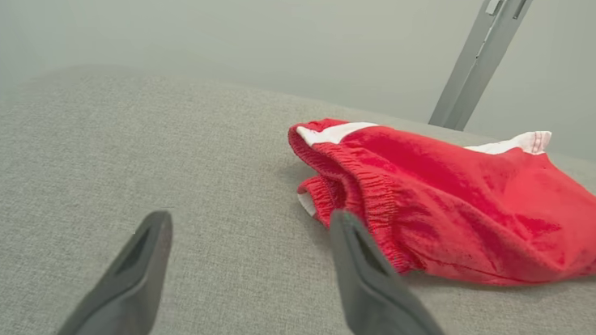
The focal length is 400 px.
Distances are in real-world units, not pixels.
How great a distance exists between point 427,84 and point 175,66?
49.1 centimetres

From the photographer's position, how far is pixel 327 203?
275mm

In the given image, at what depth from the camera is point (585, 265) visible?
0.925ft

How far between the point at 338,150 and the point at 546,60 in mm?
663

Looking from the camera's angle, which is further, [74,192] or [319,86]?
[319,86]

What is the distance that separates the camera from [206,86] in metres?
0.480

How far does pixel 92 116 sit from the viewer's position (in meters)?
0.361

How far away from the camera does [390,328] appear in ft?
0.243

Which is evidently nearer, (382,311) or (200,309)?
(382,311)

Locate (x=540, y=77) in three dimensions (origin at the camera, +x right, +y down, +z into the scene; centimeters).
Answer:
(43.8, -16.3, 79.4)

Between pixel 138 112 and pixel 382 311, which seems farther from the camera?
pixel 138 112

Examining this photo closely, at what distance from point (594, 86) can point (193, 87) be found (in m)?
0.741

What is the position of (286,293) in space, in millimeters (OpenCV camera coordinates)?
(-7, 77, 237)

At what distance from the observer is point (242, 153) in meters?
0.351

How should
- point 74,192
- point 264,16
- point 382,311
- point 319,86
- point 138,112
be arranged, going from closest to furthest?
point 382,311, point 74,192, point 138,112, point 264,16, point 319,86

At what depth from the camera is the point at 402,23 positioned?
0.748m

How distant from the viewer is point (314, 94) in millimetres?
818

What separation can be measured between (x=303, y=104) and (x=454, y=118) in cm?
46.4

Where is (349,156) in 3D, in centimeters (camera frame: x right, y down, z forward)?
(3.5, -0.7, 28.2)

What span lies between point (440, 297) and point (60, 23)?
2.732ft

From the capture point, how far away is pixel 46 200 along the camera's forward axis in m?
0.255

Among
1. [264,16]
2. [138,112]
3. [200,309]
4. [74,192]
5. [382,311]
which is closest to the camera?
[382,311]

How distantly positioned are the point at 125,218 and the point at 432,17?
26.23 inches
